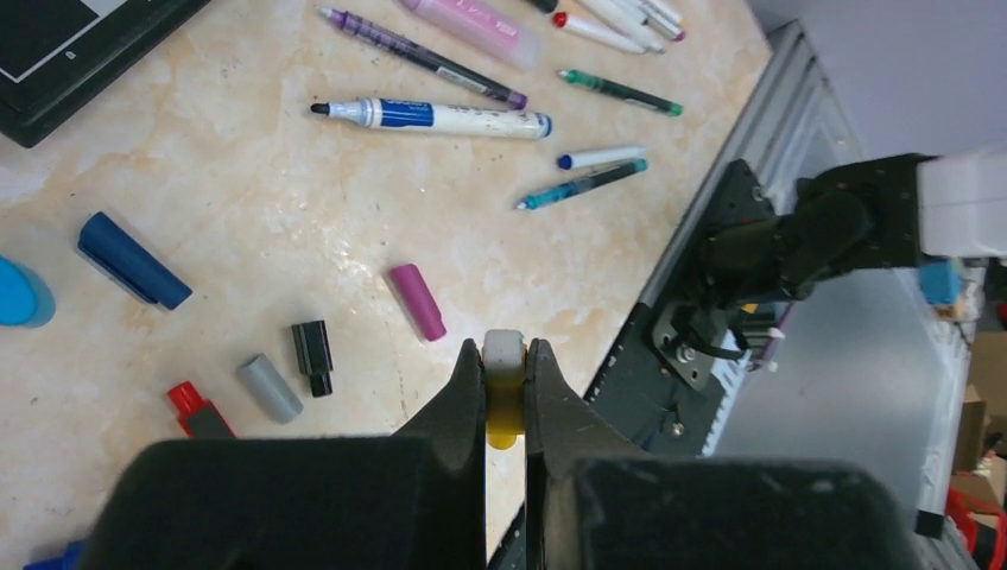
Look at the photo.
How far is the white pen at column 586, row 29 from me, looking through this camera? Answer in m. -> 0.342 m
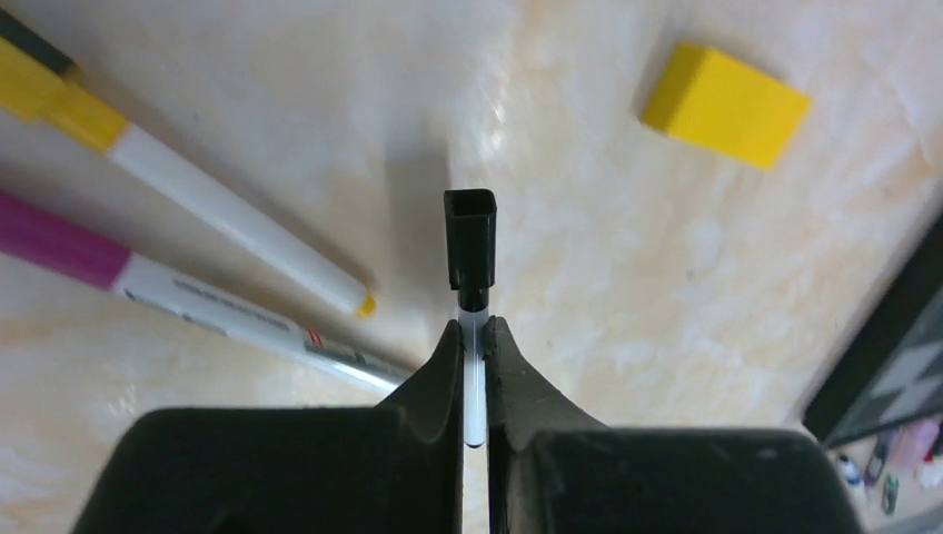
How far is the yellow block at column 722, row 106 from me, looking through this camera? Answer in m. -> 0.136 m
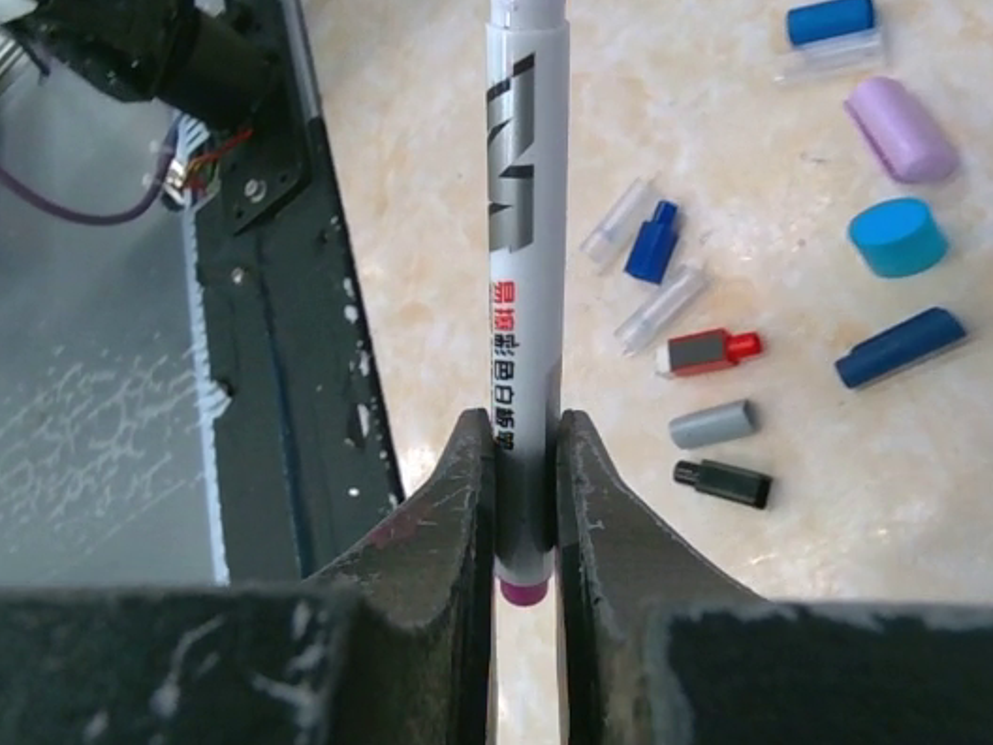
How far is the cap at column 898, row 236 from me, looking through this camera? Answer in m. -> 0.258 m
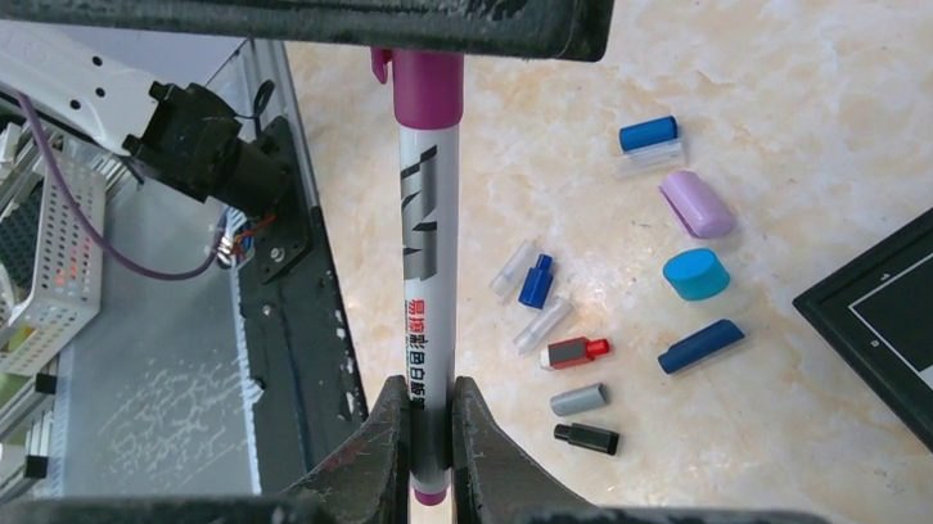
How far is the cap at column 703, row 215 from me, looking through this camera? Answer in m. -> 0.286 m
